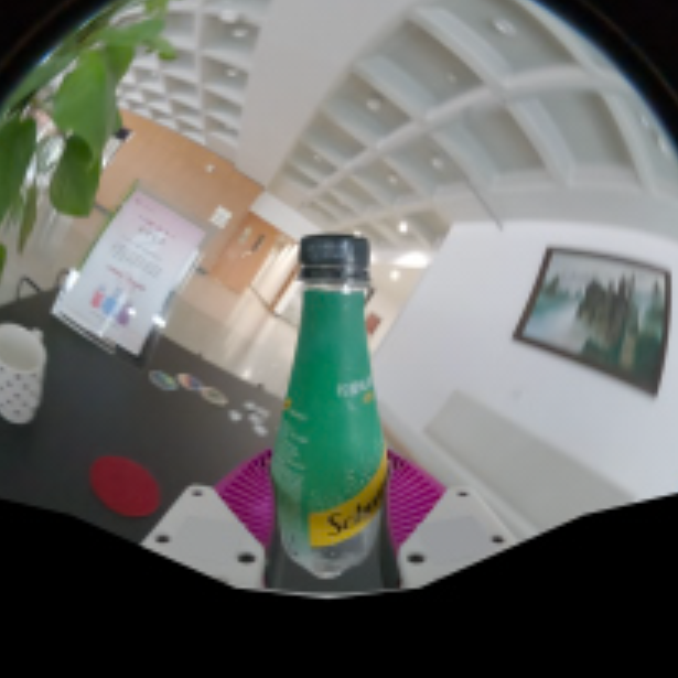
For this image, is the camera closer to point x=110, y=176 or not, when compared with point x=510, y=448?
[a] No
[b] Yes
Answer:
[a]
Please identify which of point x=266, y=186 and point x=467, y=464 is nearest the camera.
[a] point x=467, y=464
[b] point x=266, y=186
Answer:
[a]
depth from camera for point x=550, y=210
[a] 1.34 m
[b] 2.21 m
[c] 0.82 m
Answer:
[b]
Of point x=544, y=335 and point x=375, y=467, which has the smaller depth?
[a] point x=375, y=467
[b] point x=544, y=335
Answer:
[a]
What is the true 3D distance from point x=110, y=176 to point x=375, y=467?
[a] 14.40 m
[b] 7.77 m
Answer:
[b]
